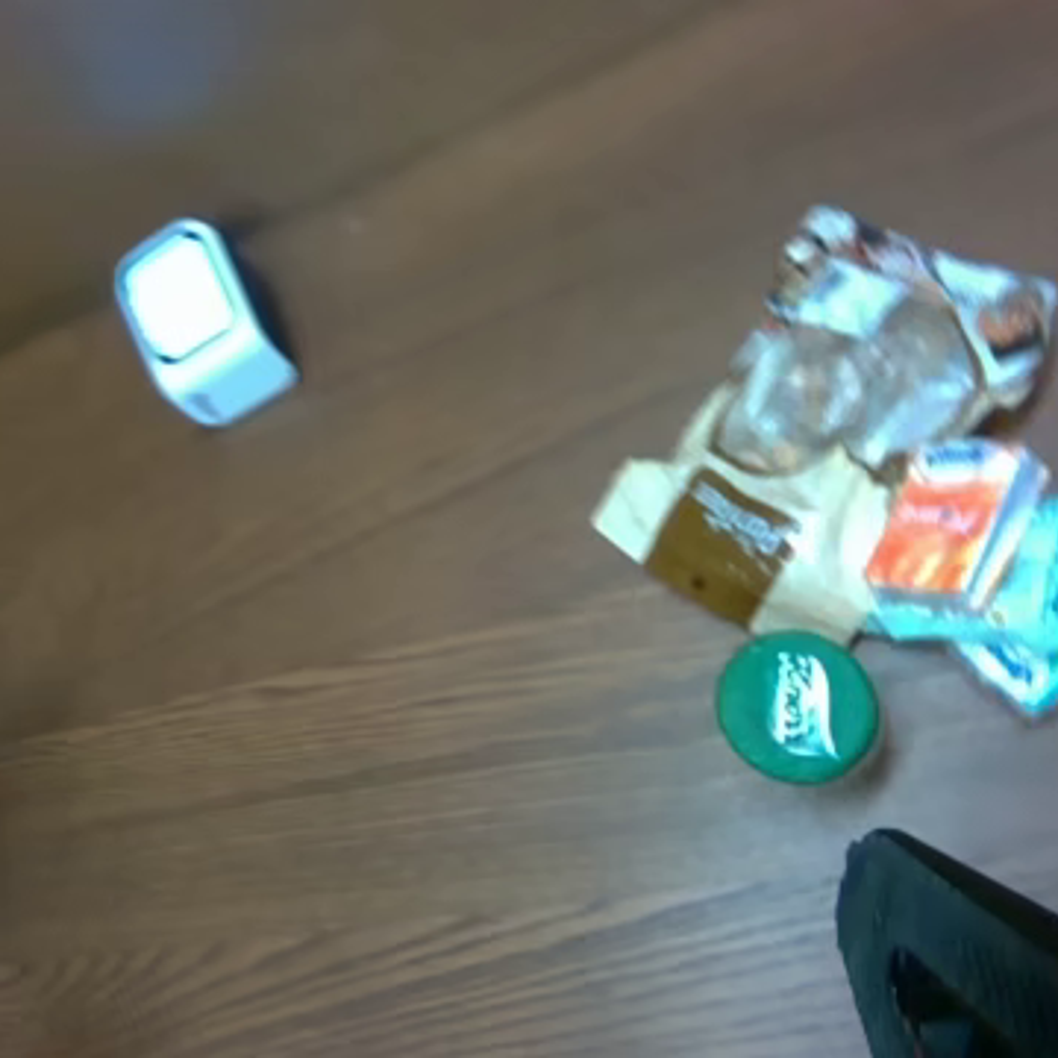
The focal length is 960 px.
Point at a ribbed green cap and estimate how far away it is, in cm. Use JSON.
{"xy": [797, 703], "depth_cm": 41.1}
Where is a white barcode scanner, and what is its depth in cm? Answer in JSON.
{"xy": [216, 365], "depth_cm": 67.8}
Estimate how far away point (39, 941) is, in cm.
68.5
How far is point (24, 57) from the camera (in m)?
0.618
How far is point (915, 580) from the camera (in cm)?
42.3
